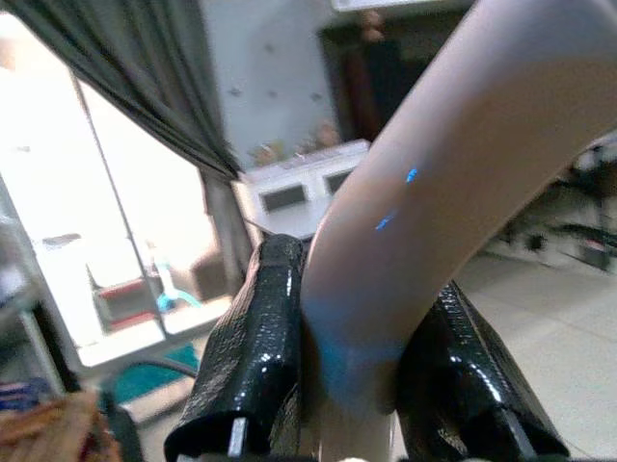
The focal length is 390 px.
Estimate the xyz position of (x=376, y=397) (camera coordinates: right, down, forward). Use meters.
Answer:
(0.012, 0.030, 0.069)

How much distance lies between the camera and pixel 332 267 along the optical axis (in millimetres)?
60

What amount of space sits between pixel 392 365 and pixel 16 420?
4.142 ft

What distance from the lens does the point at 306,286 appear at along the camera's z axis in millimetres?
65

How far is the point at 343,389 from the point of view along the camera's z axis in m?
0.07

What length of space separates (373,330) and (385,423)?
0.98 inches

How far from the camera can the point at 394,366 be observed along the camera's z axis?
0.07 meters

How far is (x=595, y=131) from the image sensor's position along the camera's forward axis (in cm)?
6.4

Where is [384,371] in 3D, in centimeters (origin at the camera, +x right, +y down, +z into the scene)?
(1.3, 2.4, 6.5)

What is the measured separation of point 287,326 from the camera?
61 millimetres

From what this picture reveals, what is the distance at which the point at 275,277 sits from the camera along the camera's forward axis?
0.07 meters

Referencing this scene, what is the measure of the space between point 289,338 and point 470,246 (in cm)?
3.0

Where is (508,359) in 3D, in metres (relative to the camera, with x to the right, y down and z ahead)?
(0.030, 0.020, 0.059)

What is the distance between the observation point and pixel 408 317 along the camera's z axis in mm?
60

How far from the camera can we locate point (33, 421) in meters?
0.97
